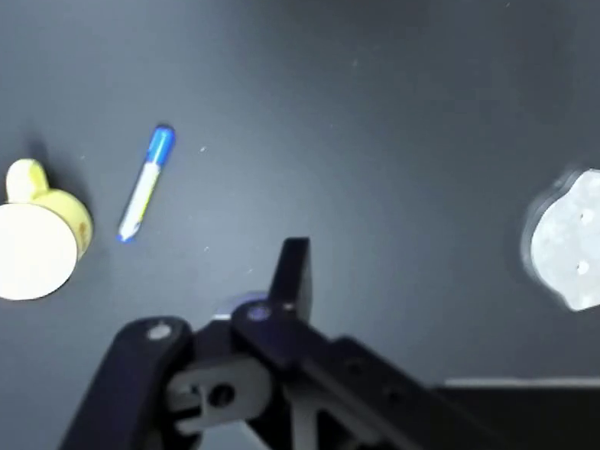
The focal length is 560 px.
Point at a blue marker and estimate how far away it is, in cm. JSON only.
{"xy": [161, 143], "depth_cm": 58.1}
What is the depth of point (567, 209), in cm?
70.6
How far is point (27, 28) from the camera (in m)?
0.546
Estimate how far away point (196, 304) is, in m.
0.644
